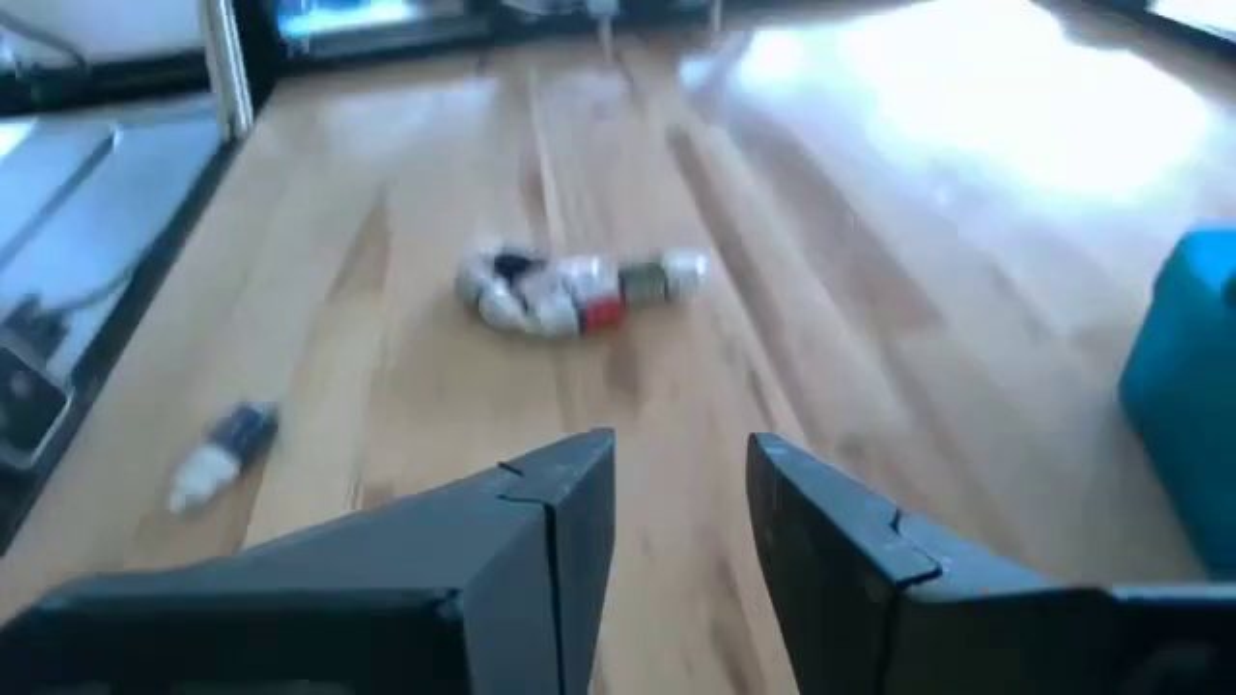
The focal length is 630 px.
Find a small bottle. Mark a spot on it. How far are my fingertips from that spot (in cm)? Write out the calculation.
Where the fingertips would meet: pixel (691, 456), depth ≈ 10.9 cm
Small bottle: pixel (238, 443), depth ≈ 25.7 cm
Forward = object depth - fingertip depth = 25.7 - 10.9 = 14.8 cm
Right of the fingertips ≈ -17.3 cm
Down from the fingertips ≈ 2.0 cm
Straight-line distance = √(forward² + right² + down²) = √(14.8² + (-17.3)² + 2.0²) = 22.9 cm
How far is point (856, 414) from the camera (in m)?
0.262
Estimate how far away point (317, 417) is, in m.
0.281
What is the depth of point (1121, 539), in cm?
21.6
